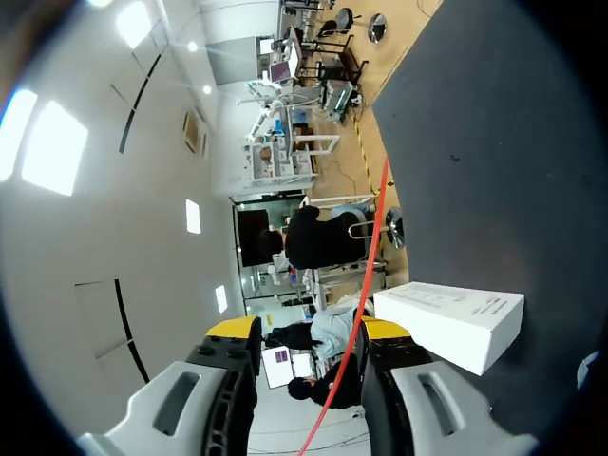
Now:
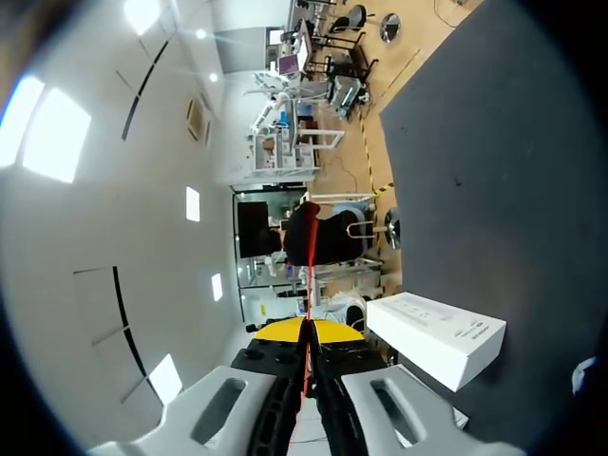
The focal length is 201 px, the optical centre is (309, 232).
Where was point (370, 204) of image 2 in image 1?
[371, 205]
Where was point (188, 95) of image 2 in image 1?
[183, 108]
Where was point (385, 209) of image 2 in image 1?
[385, 209]
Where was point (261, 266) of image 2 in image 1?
[265, 276]
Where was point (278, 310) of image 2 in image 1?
[284, 318]
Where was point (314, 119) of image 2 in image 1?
[309, 125]
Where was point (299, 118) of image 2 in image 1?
[294, 125]
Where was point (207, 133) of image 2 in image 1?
[204, 145]
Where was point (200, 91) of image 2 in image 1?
[195, 104]
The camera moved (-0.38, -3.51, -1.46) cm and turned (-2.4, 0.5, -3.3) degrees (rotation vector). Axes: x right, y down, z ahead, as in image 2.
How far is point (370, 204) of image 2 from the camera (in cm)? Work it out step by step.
In image 1: (371, 205)
Lens distortion: small
Without the rotation = (371, 205) rotated by (2.4, -0.5, 3.3) degrees = (371, 200)
Shift in y = 200 - 204 = -4 px, too small to triangulate
Estimated depth ≈ 207.3 cm
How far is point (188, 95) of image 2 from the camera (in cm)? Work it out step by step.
In image 1: (183, 108)
Lens distortion: too large to triangulate
Estimated depth ≈ 247.5 cm
